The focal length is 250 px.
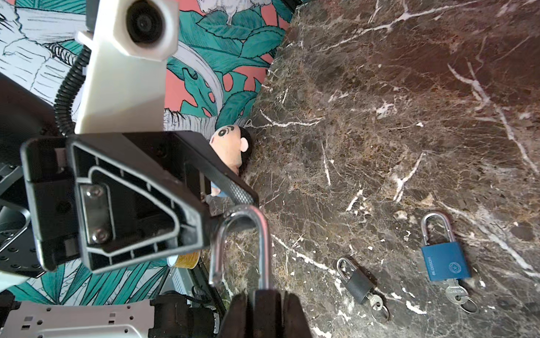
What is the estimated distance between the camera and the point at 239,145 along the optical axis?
586mm

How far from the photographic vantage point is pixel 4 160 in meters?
0.154

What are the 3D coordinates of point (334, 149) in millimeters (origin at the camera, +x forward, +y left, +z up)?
(446, -116, 32)

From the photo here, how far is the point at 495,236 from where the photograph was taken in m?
0.262

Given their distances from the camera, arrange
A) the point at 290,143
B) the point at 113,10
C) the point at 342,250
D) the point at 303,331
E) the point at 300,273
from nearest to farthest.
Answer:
the point at 303,331 < the point at 113,10 < the point at 342,250 < the point at 300,273 < the point at 290,143

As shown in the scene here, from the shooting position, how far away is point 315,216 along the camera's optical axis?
43.4 centimetres

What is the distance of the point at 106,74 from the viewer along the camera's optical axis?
0.413 ft

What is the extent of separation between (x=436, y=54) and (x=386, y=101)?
8.6 cm

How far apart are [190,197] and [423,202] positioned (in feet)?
1.050

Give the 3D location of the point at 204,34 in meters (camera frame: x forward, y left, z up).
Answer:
(0.639, 0.175, 0.331)

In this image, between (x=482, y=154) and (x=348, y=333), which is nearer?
(x=482, y=154)

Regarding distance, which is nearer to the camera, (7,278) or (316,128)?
(7,278)

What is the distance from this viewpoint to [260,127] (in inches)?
25.39

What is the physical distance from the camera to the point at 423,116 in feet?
1.151

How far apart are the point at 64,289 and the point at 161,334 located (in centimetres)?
43.0

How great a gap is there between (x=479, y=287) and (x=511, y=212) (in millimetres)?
78

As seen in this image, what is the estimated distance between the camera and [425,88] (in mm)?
362
